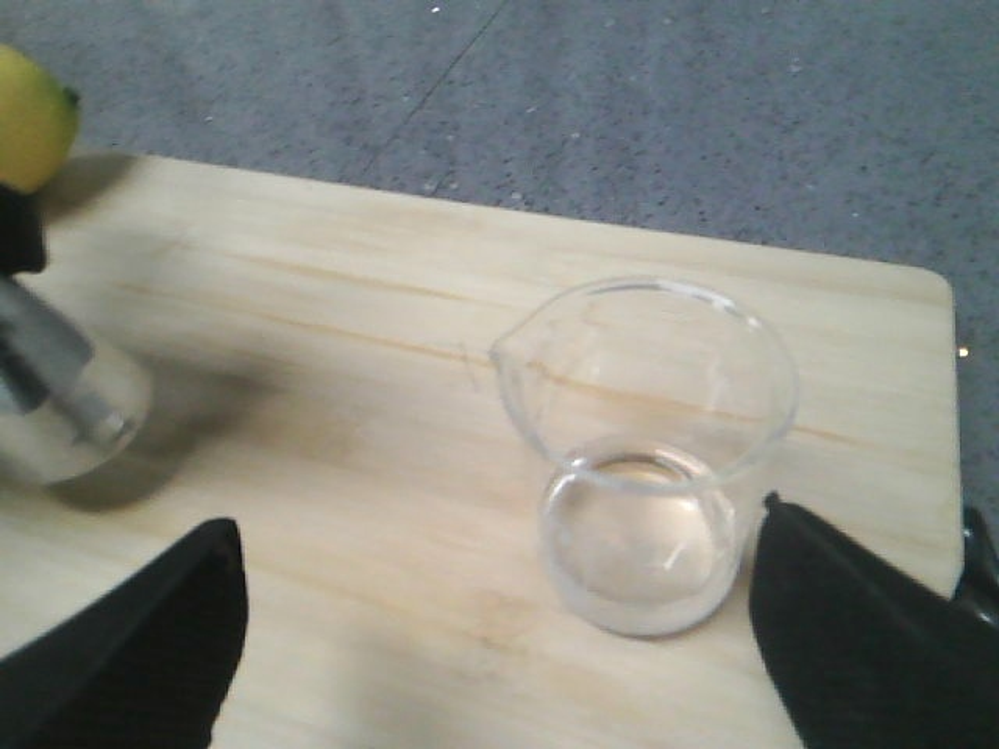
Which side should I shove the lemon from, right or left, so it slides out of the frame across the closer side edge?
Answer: Right.
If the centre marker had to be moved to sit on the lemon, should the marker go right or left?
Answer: Left.
